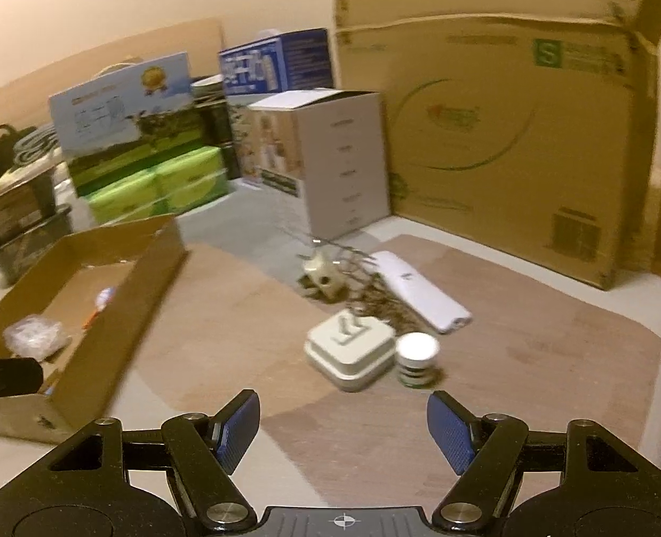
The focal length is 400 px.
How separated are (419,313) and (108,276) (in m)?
0.45

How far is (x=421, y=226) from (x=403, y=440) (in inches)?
12.98

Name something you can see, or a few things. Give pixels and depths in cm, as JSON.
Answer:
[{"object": "white dock", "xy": [351, 355], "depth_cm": 30.0}]

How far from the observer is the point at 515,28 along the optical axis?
1.011ft

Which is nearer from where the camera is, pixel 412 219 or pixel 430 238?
pixel 430 238

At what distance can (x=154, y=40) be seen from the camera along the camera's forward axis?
151.4cm

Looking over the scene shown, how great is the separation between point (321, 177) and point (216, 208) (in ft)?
0.94

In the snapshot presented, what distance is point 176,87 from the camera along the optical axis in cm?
65.5

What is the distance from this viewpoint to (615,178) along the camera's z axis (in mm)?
301

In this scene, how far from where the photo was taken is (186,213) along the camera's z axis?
0.70 m

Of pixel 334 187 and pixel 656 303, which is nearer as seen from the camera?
pixel 656 303

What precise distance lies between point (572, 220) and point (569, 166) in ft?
0.19

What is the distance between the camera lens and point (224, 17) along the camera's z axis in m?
1.68

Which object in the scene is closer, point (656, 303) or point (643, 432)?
point (643, 432)

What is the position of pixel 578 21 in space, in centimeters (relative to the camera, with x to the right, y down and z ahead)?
(21.7, -23.0, 25.7)

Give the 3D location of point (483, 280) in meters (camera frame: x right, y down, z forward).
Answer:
(0.163, 0.011, 0.405)

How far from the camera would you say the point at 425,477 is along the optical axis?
22.9 centimetres

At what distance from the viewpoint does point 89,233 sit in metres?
0.53
